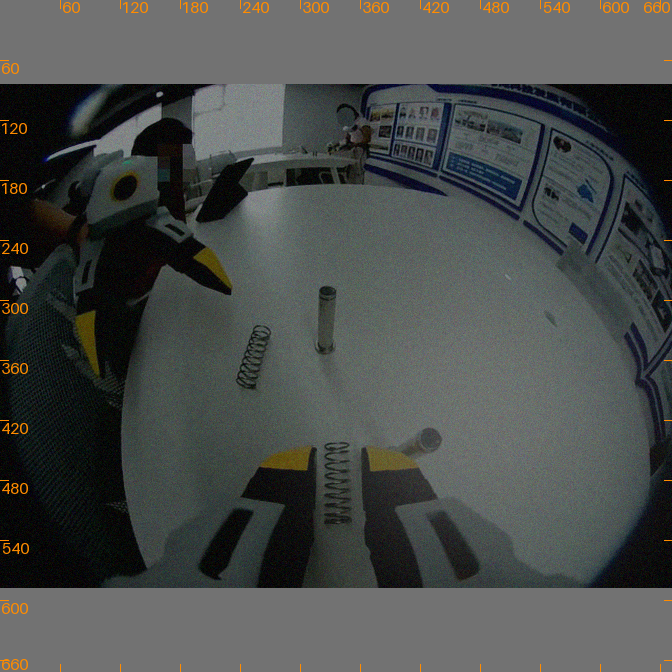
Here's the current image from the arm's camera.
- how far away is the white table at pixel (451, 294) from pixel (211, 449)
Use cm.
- 29.2 cm.
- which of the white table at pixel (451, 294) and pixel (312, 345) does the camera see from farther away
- The white table at pixel (451, 294).
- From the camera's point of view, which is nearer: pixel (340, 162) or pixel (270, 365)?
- Pixel (270, 365).
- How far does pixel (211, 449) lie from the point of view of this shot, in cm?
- 12.0 cm.
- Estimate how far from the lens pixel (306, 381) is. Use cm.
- 16.0 cm.
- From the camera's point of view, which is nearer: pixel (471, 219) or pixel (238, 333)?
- Pixel (238, 333).
